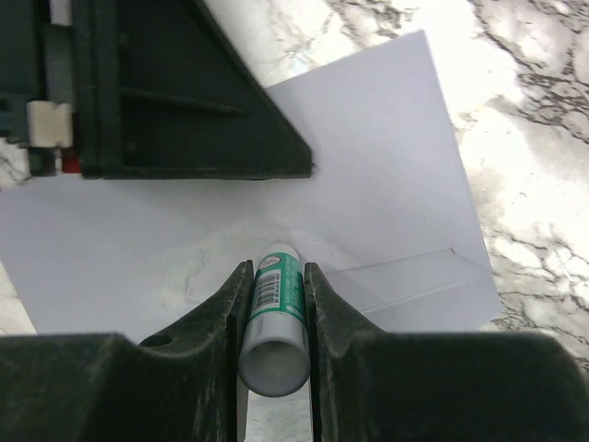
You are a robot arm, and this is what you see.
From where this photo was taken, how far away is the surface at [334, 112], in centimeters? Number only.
15.6
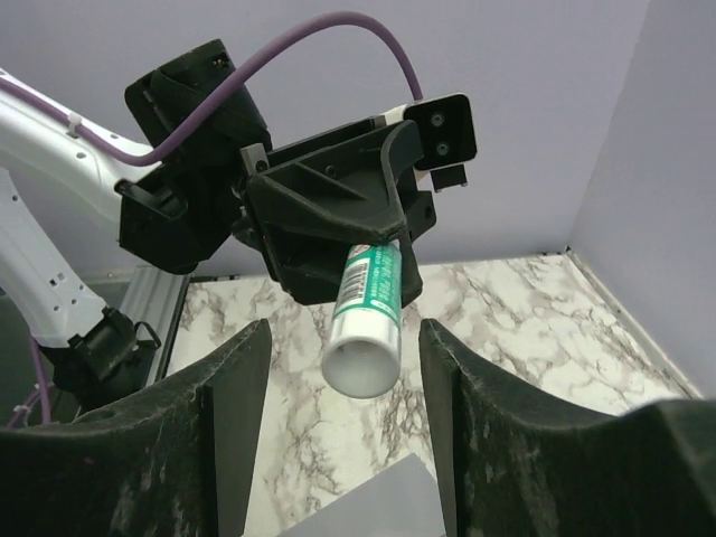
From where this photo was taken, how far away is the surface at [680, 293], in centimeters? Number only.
63.0
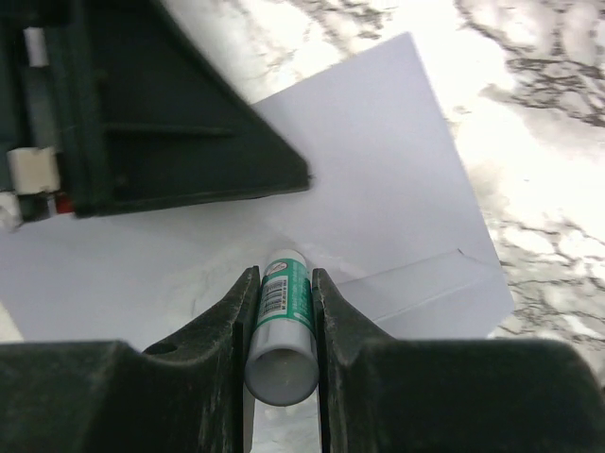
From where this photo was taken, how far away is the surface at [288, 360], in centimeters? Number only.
9.5
